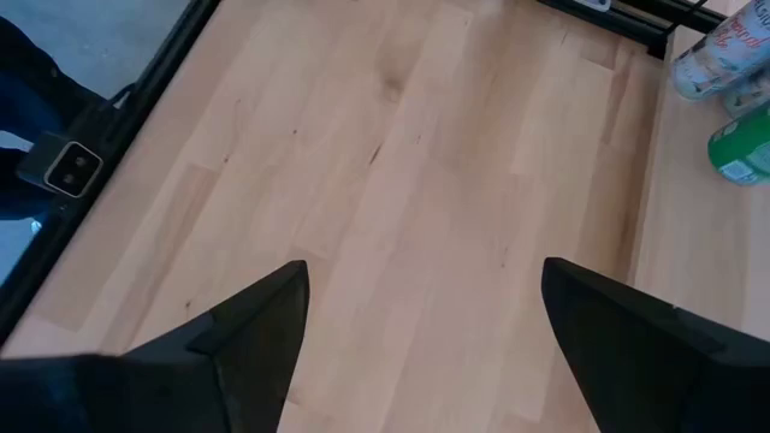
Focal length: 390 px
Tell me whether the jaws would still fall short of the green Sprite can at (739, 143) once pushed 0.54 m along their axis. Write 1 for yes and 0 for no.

0

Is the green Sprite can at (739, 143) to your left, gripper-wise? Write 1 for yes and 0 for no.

0

